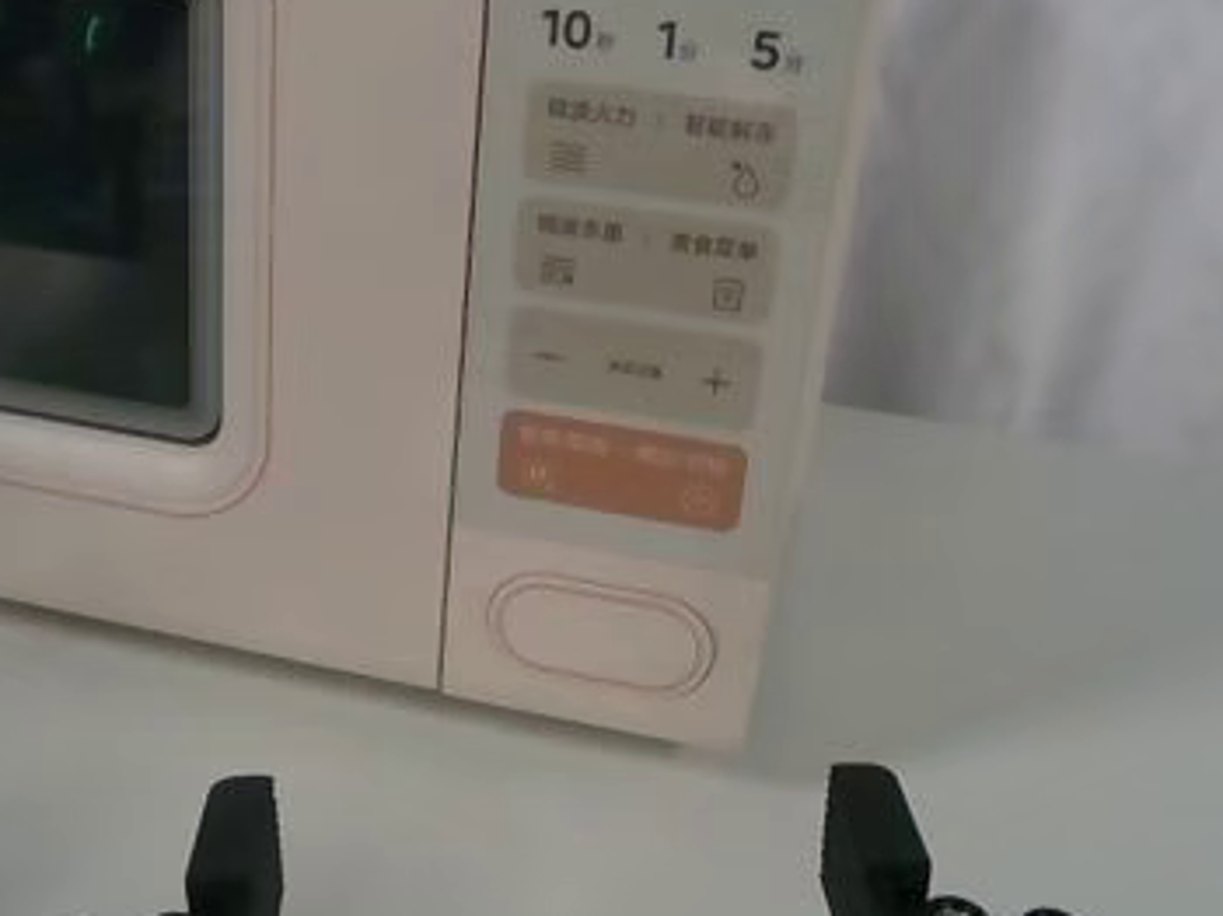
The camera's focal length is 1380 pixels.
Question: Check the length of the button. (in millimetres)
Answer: 58 mm

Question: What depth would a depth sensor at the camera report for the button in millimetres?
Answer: 345 mm

